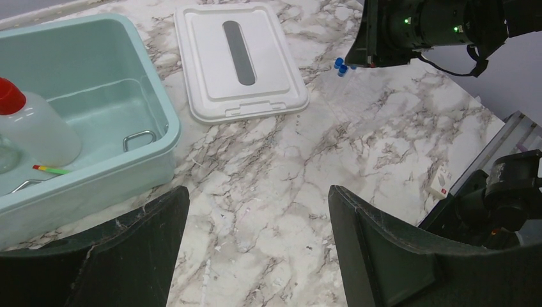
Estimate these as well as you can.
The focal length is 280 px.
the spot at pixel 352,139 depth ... 0.50 metres
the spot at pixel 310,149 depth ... 0.48 metres
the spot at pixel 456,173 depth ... 0.51 metres
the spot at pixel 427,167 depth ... 0.50 metres
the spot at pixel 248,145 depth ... 0.46 metres
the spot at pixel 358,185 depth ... 0.46 metres
